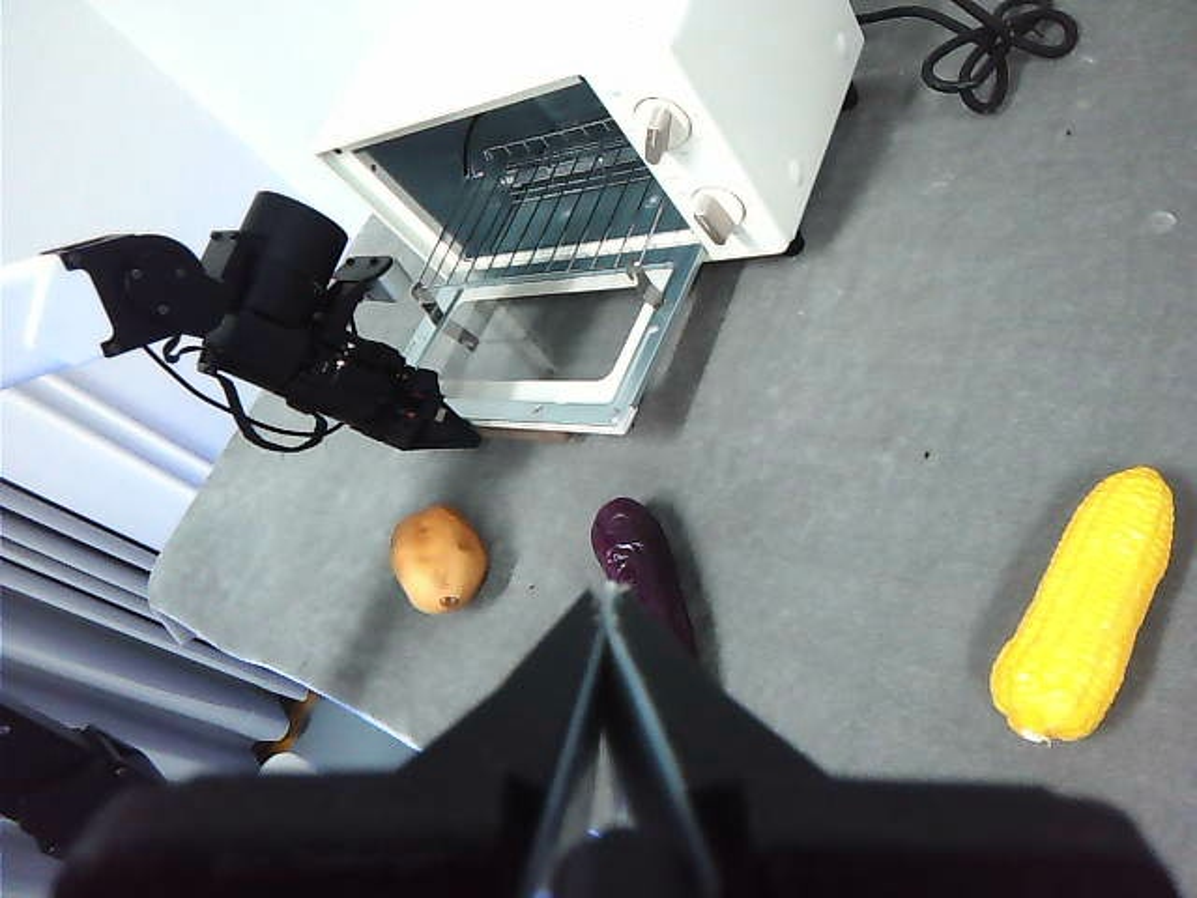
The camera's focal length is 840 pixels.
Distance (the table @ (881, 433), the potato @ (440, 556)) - 0.31 metres
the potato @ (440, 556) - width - 0.07 metres
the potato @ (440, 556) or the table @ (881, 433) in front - the table
